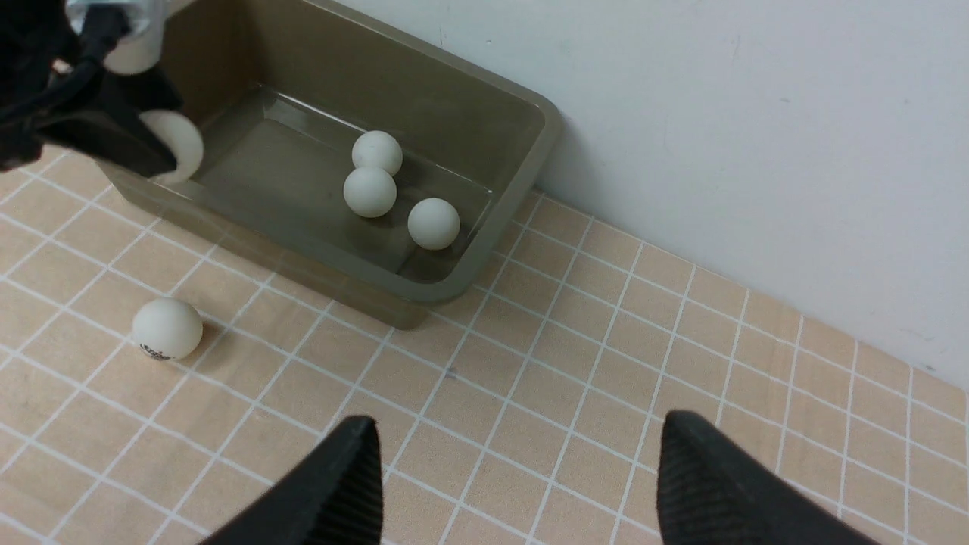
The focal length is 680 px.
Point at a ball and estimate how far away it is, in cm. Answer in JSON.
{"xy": [166, 326], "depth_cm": 42.4}
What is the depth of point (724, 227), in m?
0.56
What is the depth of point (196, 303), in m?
0.47
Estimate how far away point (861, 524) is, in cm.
47.2
